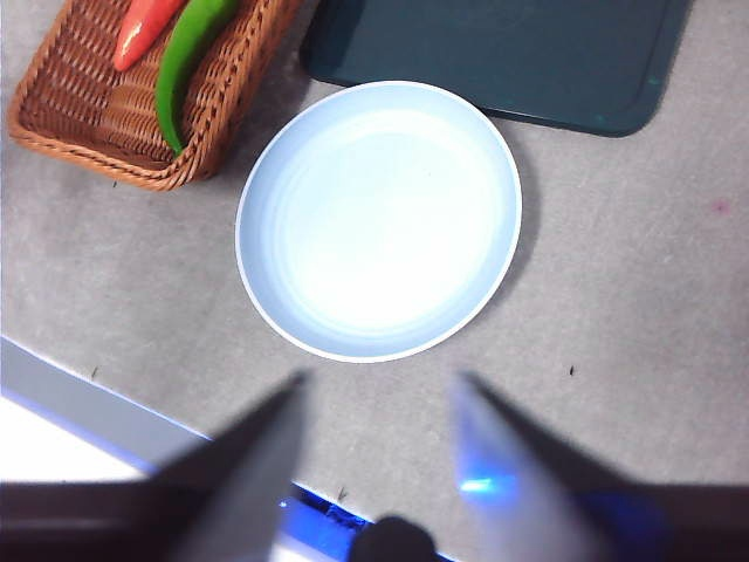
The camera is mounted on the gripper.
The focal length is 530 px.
To face the pepper located at (204, 18) head-on, the hand should translate 140 millimetres left and 112 millimetres up.
For the fingers to line up with the plate located at (378, 216), the hand should shift 4 millimetres left.
The camera sees the pepper located at (204, 18) at a depth of 414 millimetres.
